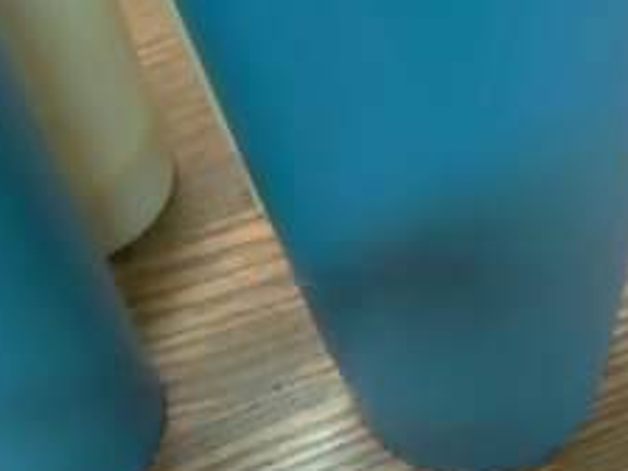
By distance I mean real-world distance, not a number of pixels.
Checking: how far is point (x=349, y=208) from point (x=534, y=335)?
5.3 centimeters.
Out of point (x=534, y=335) and point (x=349, y=208), which one is the farther away?
Point (x=534, y=335).
Where along the depth axis is point (x=200, y=407), counting from the camera?
26.0 centimeters.
Less than 20 centimeters between the lens and point (x=419, y=211)? Write 1 for yes and 0 for no.
1
Need depth of point (x=500, y=447) from the camera.
21.8 centimeters.
